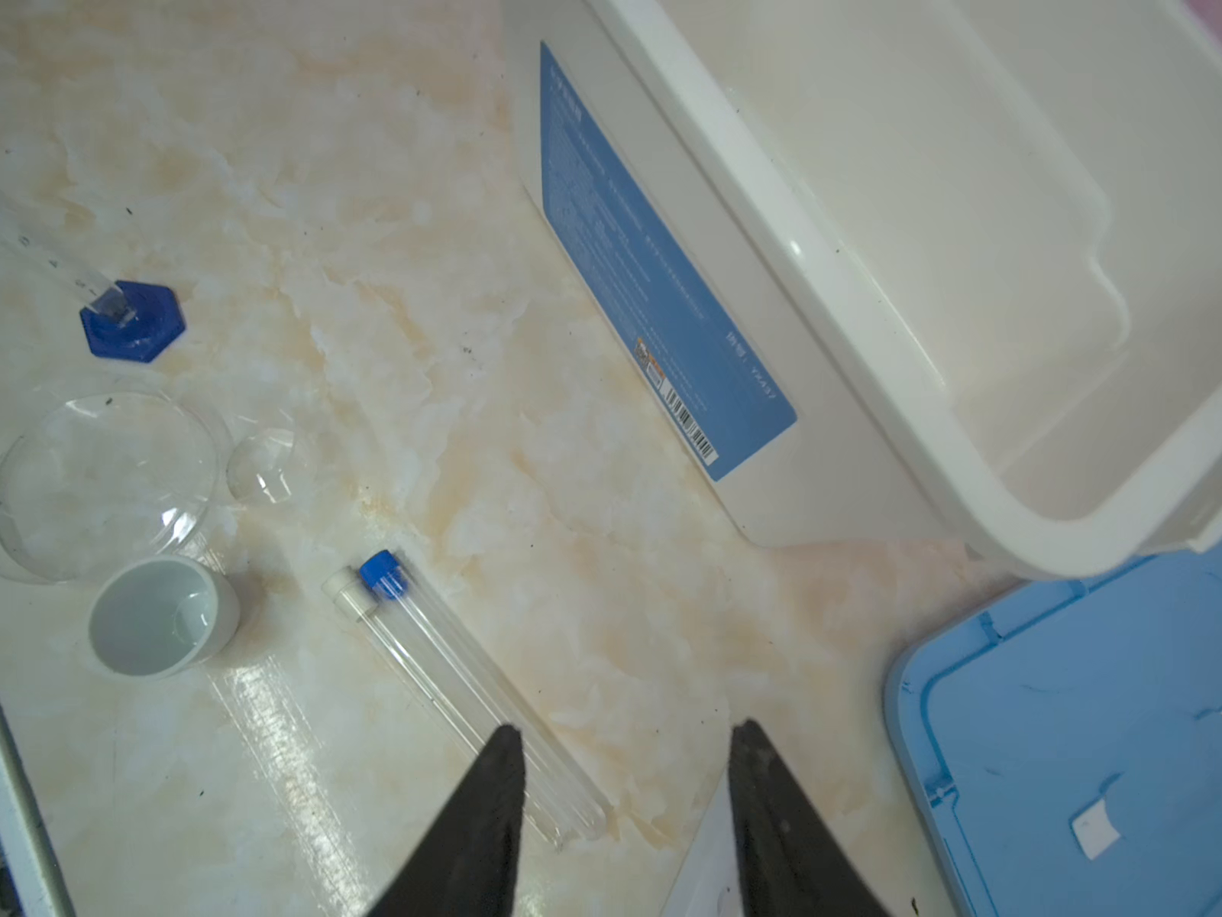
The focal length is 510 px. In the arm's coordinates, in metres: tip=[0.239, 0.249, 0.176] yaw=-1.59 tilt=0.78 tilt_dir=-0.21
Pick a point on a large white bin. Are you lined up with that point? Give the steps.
Large white bin: at (961, 246)
Where the gripper would land, going straight down: (553, 673)
Error right in the image: about 0.228 m
Error up in the image: about 0.222 m
Image right, in the arm's axes = (cos(yaw), sin(yaw)) = (cos(-1.59), sin(-1.59)) = (-0.019, -1.000)
Image up, in the arm's axes = (-sin(yaw), cos(yaw)) = (1.000, -0.019)
Move = error right * image right + error up * image up = 0.228 * (-0.019, -1.000) + 0.222 * (1.000, -0.019) = (0.218, -0.232) m
New position = tip + move = (0.239, 0.249) + (0.218, -0.232) = (0.457, 0.017) m
Length of the move = sqrt(0.218^2 + (-0.232)^2) = 0.318 m
Lined up (within 0.02 m)? 0.318 >= 0.02, so no
